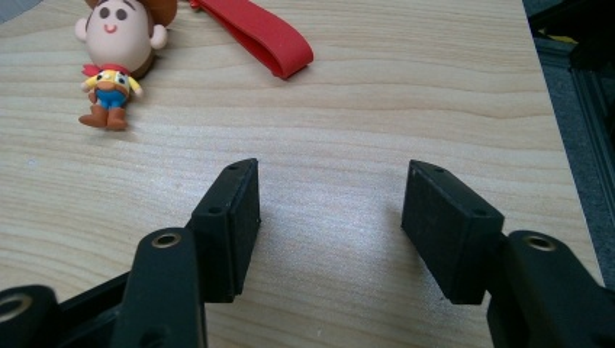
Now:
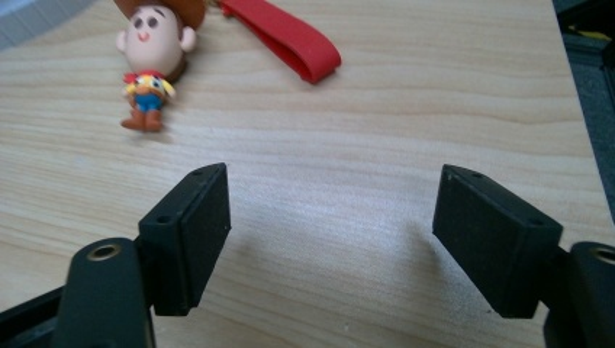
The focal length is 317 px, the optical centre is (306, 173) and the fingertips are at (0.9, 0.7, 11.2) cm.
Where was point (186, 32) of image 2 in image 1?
[157, 28]
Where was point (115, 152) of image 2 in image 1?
[71, 153]
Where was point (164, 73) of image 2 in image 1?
[130, 69]
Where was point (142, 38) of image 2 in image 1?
[109, 30]
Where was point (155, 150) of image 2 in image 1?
[117, 149]
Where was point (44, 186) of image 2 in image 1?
out of view
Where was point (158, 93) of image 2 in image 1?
[123, 90]
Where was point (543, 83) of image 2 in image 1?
[515, 78]
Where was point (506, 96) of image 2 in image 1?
[480, 91]
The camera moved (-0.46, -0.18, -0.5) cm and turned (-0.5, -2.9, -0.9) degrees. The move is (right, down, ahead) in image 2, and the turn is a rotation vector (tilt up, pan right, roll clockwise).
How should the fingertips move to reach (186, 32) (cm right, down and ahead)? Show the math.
In image 1: (157, 28)
Lens distortion: small
With the camera's turn undone = (157, 28) rotated by (0.5, 2.9, 0.9) degrees = (178, 26)
Shift in x = 178 - 186 = -8 px, too small to triangulate
Estimated depth ≈ 14.3 cm
Right of the camera ≈ -5.5 cm
Down from the camera ≈ -6.5 cm
Offset = (right, down, depth) - fingertips = (-5.5, -6.5, 14.3) - (0.9, 0.7, 11.2) = (-6.4, -7.2, 3.1) cm
Between the fingers? no
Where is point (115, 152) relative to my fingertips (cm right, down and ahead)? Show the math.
In image 1: (71, 153)
Lens distortion: small
With the camera's turn undone = (71, 153) rotated by (0.5, 2.9, 0.9) degrees = (95, 148)
Shift in x = 95 - 115 = -20 px
Pixels from centre = 95 - 306 = -211 px
Depth = (focal length × move right - pixels from centre × move ahead) / shift = (317 × (-0.46) - (-211) × (-0.5)) / (-20) = (-145.82 - 105.5) / (-20) = -251.32 / (-20) = 12.6 cm
Right of the camera = (x - centre x) × depth / focal length = (115 - 306) × 12.6 / 317 = -7.6 cm
Down from the camera = (y - centre y) × depth / focal length = (152 - 173) × 12.6 / 317 = -0.8 cm
Offset = (right, down, depth) - fingertips = (-7.6, -0.8, 12.6) - (0.9, 0.7, 11.2) = (-8.5, -1.5, 1.4) cm
Between the fingers? no
